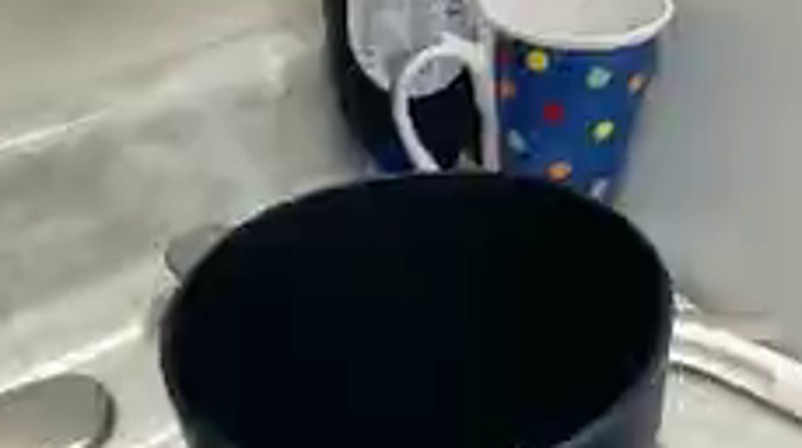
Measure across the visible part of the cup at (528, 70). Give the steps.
Real size ≈ 10.3 cm
Edge pixels: (417, 52), (645, 89)
Size in the image = √((645 − 417)² + (89 − 52)²) = 231 px
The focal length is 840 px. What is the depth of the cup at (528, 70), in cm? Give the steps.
Depth = focal length × real size / size in the image = 840 × 10.3 / 231 = 37.5 cm
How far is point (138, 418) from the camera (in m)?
0.383
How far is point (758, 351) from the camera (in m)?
0.390
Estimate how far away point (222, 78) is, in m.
0.434
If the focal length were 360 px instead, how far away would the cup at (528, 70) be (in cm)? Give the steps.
Depth = focal length × real size / size in the image = 360 × 10.3 / 231 = 16.1 cm
